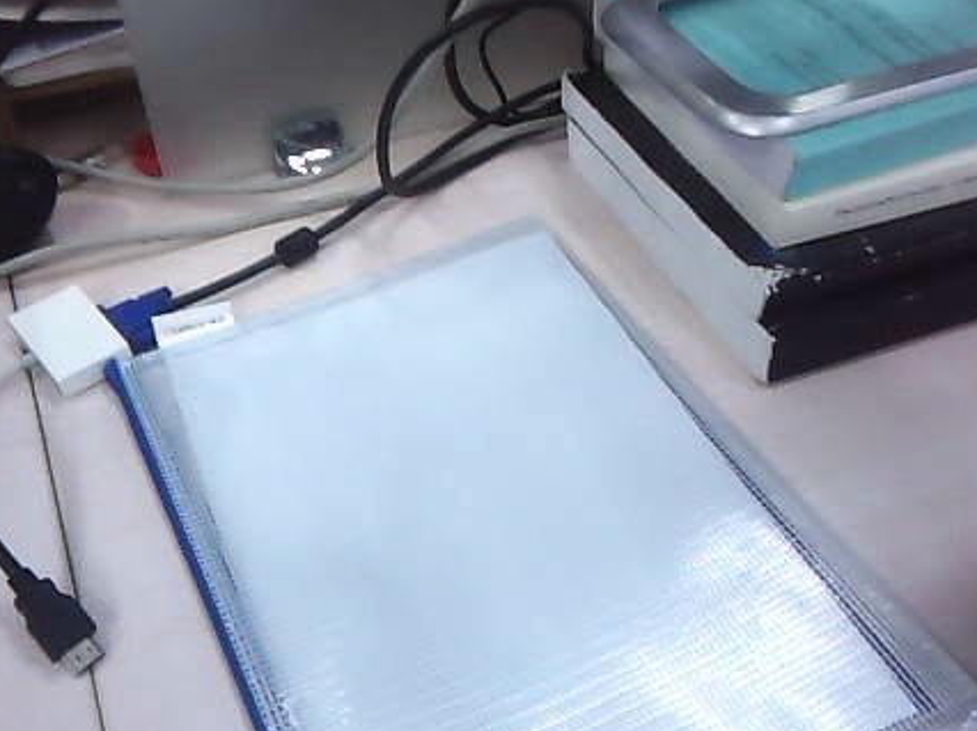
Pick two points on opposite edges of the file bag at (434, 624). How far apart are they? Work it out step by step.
Actual size ≈ 24.4 cm
Endpoints: (243, 702), (783, 484)
Size in the image = √((783 − 243)² + (702 − 484)²) = 582 px
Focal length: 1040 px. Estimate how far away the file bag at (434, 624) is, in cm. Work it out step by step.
Depth = focal length × actual size / size in the image = 1040 × 24.4 / 582 = 43.6 cm
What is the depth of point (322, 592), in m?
0.422
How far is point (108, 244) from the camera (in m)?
0.580
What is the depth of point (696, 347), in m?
0.509
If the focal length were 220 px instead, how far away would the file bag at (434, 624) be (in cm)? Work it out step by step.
Depth = focal length × actual size / size in the image = 220 × 24.4 / 582 = 9.2 cm
